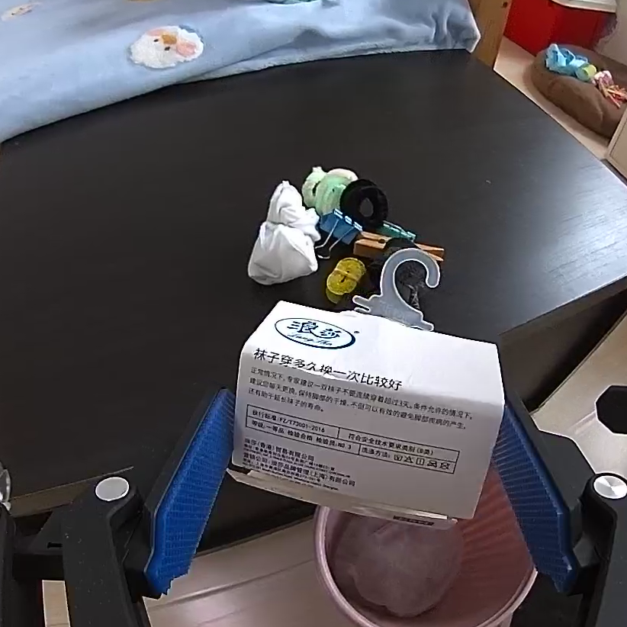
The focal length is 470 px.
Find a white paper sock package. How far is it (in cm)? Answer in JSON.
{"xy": [357, 410], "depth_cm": 10.5}
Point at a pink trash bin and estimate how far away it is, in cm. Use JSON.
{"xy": [497, 576], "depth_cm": 39.8}
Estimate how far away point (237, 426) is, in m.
0.11
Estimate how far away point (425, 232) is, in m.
0.34
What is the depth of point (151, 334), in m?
0.27
